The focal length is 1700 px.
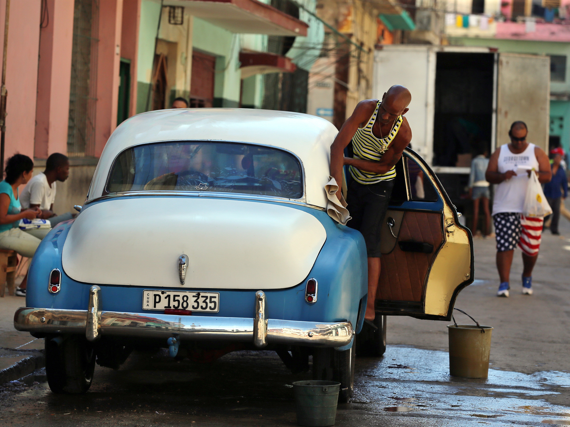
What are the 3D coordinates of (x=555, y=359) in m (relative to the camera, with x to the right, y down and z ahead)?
(2.26, 1.22, 14.19)

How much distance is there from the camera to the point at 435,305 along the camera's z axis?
12.7 metres

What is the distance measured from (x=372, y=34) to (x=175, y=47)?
3826 cm

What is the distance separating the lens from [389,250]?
1264 cm

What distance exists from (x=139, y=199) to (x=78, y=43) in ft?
48.4

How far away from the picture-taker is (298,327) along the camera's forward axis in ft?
29.9

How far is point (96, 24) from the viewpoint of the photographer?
2535 cm

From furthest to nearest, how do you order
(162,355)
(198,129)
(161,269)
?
1. (162,355)
2. (198,129)
3. (161,269)

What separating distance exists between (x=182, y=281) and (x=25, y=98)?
1121cm

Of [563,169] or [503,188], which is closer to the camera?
[503,188]

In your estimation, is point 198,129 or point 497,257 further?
point 497,257

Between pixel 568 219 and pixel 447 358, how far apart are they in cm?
2569

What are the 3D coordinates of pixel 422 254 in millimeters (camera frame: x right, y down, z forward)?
(1026, 304, 12660)

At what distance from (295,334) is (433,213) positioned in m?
3.77

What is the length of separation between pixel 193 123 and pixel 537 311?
28.5 feet

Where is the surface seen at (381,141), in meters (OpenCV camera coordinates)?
(0.67, -0.50, 11.75)

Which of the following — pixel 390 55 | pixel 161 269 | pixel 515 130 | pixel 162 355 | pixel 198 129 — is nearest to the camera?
pixel 161 269

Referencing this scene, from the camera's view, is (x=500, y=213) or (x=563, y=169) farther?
(x=563, y=169)

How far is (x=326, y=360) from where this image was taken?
399 inches

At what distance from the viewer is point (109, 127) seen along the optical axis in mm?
25464

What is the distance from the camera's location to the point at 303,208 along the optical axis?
10375 millimetres

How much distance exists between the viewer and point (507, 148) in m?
21.0

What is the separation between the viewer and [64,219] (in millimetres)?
17994
